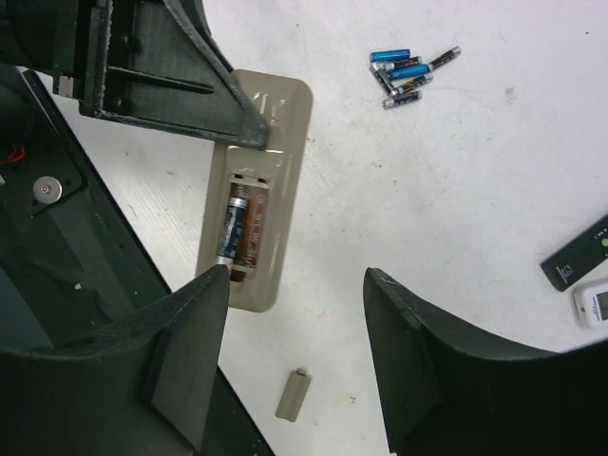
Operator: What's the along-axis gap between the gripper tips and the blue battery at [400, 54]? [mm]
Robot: About 322 millimeters.
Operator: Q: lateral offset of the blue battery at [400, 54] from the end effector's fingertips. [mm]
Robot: That's 110 millimeters right.
